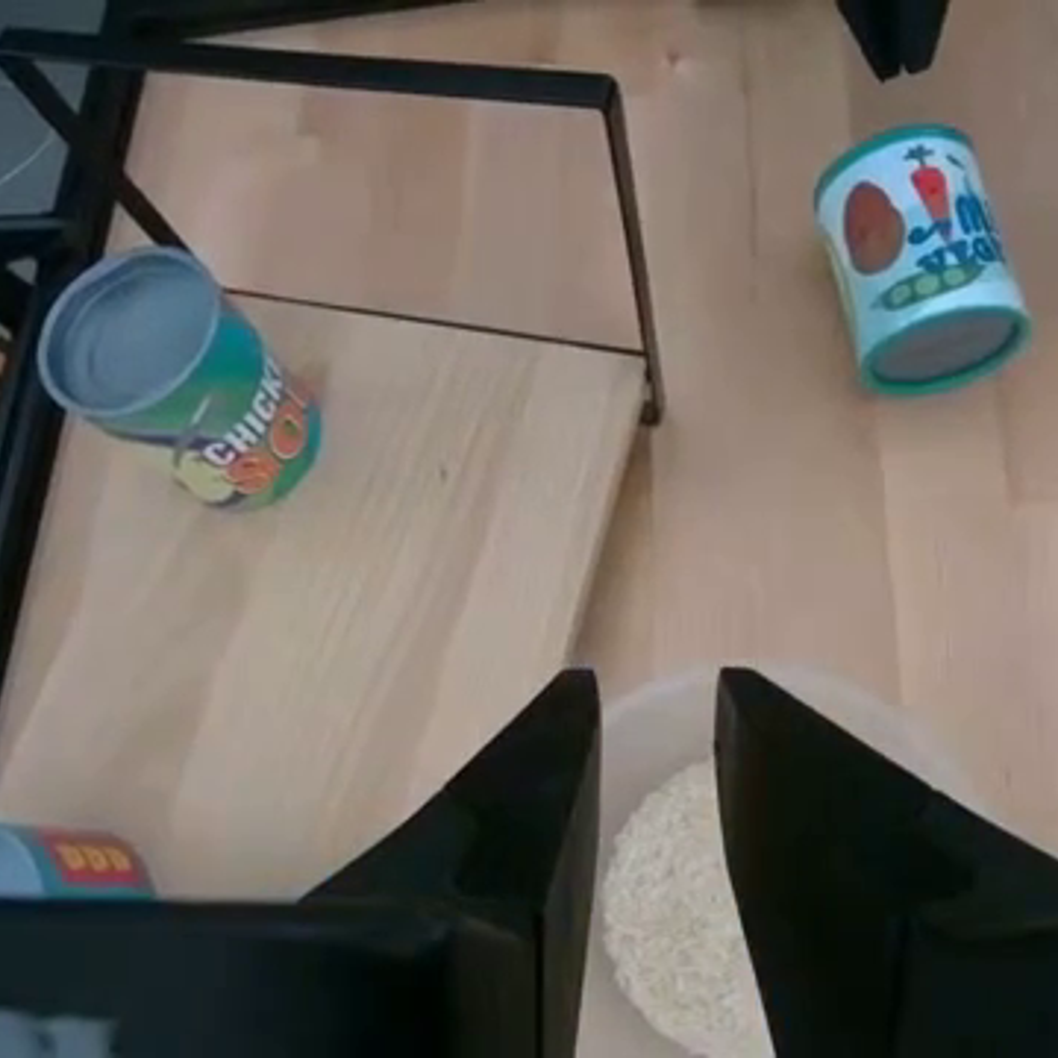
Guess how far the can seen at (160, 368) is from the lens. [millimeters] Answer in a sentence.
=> Measured from the camera, the can seen at (160, 368) is 310 millimeters away.
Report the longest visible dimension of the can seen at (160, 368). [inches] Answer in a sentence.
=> At full length, the can seen at (160, 368) measures close to 4.0 inches.
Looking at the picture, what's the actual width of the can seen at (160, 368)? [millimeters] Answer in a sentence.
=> The span of the can seen at (160, 368) from edge to edge is 55 millimeters.
